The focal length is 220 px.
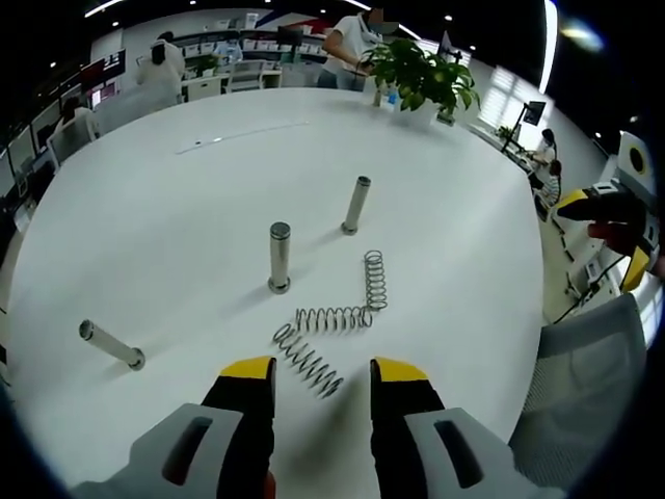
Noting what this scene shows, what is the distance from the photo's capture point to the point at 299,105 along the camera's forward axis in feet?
1.830

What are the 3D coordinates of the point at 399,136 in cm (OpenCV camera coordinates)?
(19.0, -32.0, 48.6)

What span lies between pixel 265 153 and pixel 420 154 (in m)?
0.338

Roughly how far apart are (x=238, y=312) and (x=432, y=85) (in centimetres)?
74.4

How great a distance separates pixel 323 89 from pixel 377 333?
4.051 ft

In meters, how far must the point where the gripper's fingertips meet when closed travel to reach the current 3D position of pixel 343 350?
0.024

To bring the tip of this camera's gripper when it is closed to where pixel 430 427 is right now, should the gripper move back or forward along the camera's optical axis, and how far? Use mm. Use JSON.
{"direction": "back", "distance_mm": 67}

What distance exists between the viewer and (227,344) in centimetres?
12.6

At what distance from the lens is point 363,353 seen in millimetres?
139

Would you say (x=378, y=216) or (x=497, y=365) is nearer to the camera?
(x=497, y=365)

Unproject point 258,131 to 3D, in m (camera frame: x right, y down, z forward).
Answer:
(-0.134, -0.250, 0.363)

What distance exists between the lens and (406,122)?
0.603 meters

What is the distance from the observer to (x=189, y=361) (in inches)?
4.43

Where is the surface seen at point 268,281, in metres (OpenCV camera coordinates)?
(-0.044, 0.016, 0.161)

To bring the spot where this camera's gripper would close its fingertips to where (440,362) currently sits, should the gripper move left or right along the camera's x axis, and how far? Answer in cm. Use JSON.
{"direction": "right", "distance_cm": 8.4}

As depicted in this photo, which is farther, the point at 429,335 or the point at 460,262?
the point at 460,262

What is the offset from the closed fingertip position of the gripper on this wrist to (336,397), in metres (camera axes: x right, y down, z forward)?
(0.002, 0.027, 0.002)

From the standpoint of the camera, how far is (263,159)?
0.931ft

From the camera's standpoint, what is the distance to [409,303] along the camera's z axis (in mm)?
171

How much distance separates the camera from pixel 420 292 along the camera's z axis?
179 millimetres

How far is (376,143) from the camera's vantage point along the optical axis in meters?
0.403

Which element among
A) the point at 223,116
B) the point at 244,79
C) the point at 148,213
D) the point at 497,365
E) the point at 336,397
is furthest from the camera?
the point at 244,79

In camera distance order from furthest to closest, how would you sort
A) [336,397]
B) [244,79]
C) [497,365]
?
[244,79], [497,365], [336,397]

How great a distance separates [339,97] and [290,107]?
42.4 centimetres

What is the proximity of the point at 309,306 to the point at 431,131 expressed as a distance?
85.1 centimetres

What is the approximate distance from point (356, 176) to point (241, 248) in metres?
0.193

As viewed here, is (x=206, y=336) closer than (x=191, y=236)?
Yes
